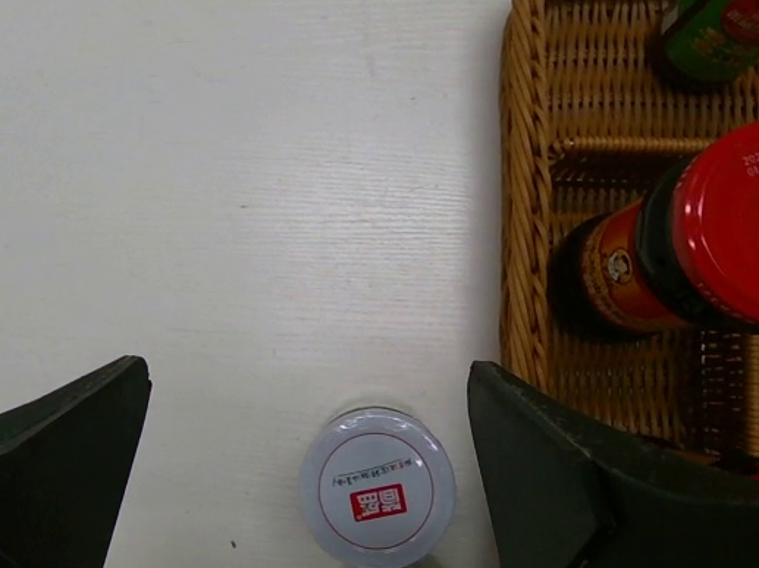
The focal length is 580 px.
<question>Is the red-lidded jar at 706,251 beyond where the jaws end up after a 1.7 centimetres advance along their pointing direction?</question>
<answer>yes</answer>
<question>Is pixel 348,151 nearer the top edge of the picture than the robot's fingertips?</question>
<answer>yes</answer>
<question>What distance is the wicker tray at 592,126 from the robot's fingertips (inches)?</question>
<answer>roughly 10.1 inches</answer>
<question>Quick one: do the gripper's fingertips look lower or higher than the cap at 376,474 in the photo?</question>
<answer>higher</answer>
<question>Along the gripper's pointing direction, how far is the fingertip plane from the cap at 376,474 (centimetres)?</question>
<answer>roughly 0.9 centimetres</answer>
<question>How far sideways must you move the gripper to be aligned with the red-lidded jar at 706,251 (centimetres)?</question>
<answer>right: 12.2 centimetres</answer>
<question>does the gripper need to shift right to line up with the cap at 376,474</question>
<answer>yes</answer>
